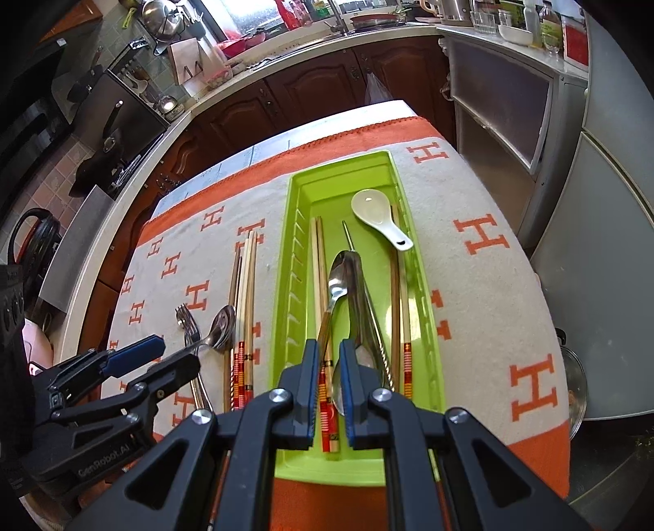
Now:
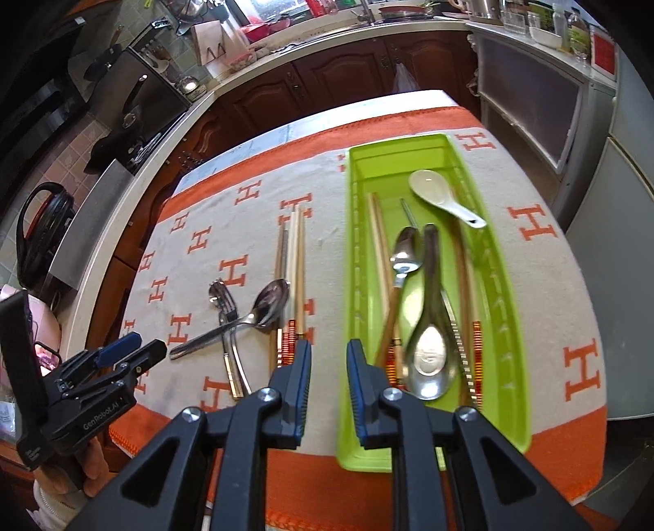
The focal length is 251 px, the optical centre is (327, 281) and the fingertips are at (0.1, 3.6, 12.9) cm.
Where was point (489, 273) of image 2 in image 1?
[419, 295]
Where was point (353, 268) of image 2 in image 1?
[288, 295]
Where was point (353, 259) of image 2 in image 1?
[288, 286]
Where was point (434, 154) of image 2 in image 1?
[378, 172]
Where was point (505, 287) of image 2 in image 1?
[428, 311]
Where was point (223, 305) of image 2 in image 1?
[188, 328]
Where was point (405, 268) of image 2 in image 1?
[338, 293]
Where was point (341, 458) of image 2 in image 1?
[277, 469]
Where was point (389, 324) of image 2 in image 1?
[321, 347]
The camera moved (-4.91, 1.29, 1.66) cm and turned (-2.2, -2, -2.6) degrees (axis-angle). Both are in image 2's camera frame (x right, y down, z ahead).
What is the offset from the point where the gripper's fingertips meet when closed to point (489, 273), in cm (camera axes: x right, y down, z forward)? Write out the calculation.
In image 1: (419, 295)
Lens distortion: too large to triangulate
Depth by eye: about 16.8 cm
Right of the camera: about 12.8 cm
Down from the camera: about -0.6 cm
Offset = (right, down, depth) - fingertips = (12.8, -0.6, 16.8) - (0.1, 3.6, 12.9) = (12.7, -4.2, 3.9) cm
Between the fingers? no
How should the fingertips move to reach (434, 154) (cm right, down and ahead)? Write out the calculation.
In image 1: (378, 172)
Lens distortion: too large to triangulate
Depth by eye: about 24.3 cm
Right of the camera: about 12.3 cm
Down from the camera: about -14.7 cm
Offset = (right, down, depth) - fingertips = (12.3, -14.7, 24.3) - (0.1, 3.6, 12.9) = (12.2, -18.3, 11.4) cm
Between the fingers? no
